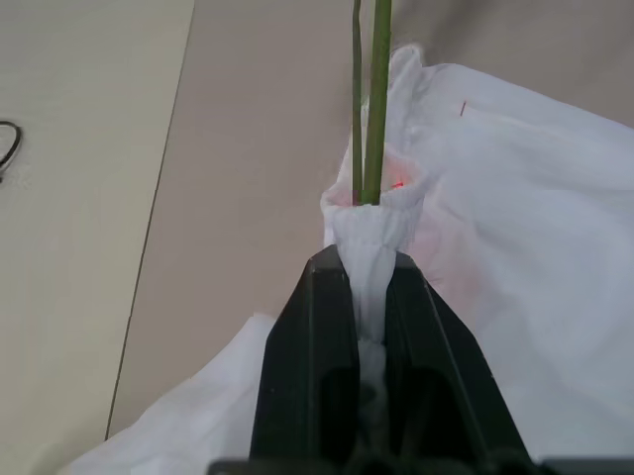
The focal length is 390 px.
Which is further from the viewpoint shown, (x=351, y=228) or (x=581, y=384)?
(x=581, y=384)

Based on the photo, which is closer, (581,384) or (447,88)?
(581,384)

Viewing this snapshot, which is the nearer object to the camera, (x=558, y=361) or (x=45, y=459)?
(x=558, y=361)

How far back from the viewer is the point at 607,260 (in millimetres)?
194

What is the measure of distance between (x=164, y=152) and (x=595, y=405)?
343 millimetres

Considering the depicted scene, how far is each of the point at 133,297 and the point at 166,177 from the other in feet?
0.342

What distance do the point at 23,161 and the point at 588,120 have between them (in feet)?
1.666

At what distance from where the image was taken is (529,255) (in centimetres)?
20.6

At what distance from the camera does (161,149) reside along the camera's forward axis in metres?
0.344

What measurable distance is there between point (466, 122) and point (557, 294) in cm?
11.9

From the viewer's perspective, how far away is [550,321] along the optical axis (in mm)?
191

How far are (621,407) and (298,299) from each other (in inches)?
7.16

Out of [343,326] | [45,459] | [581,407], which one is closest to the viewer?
[343,326]

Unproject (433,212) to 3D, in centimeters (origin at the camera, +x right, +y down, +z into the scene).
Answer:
(6.9, -1.5, 22.9)

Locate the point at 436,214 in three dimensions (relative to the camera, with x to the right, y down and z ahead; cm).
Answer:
(7.1, -1.4, 22.8)

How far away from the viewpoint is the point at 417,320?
65 mm

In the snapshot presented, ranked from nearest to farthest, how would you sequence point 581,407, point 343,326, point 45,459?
point 343,326 < point 581,407 < point 45,459

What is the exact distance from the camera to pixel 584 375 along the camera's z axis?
0.583ft

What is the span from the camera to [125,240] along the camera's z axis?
1.018 ft

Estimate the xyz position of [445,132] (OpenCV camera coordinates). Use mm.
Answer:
(83, -68, 249)

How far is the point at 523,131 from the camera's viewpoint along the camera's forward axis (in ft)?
0.773

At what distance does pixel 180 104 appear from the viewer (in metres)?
0.364

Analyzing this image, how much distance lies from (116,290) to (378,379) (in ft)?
0.900
